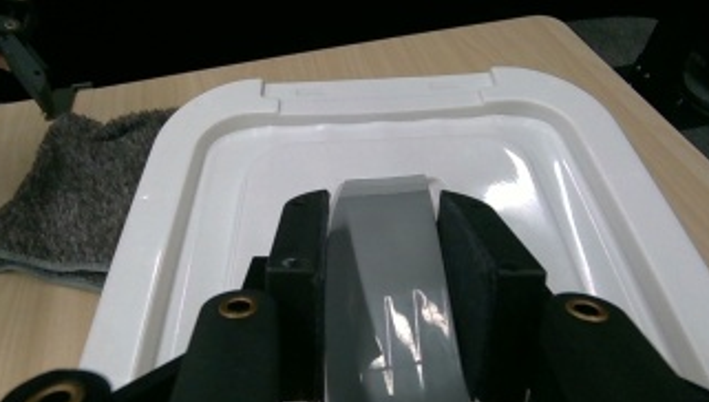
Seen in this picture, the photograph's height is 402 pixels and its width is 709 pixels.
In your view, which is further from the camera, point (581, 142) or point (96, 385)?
point (581, 142)

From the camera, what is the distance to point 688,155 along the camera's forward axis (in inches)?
15.44

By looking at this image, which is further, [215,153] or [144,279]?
[215,153]

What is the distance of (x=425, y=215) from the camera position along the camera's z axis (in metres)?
0.116

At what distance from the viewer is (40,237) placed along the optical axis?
0.316m

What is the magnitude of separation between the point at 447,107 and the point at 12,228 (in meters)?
0.303

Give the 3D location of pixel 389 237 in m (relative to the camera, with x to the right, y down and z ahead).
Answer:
(0.008, 0.008, 0.109)

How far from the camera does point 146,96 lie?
0.442 m

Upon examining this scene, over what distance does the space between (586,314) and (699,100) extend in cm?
168.9

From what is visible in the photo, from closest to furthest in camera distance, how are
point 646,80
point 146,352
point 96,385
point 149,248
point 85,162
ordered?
point 96,385 → point 146,352 → point 149,248 → point 85,162 → point 646,80

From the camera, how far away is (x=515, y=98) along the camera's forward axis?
0.191 meters

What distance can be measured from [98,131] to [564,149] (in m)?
0.339

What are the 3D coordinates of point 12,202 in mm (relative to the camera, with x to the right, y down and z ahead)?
(-247, 1, 333)

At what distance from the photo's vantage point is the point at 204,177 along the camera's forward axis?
0.175 m

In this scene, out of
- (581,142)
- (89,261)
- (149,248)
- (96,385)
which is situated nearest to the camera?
(96,385)

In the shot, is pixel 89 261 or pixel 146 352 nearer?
pixel 146 352

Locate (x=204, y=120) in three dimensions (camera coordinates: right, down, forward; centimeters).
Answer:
(-5.8, -3.1, 18.3)

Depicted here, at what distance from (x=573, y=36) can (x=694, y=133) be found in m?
1.213

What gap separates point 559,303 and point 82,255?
1.026ft

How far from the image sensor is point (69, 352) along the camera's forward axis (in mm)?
284

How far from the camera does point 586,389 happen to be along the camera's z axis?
0.203 ft

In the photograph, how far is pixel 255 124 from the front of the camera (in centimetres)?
19.0

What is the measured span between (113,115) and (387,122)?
330 millimetres
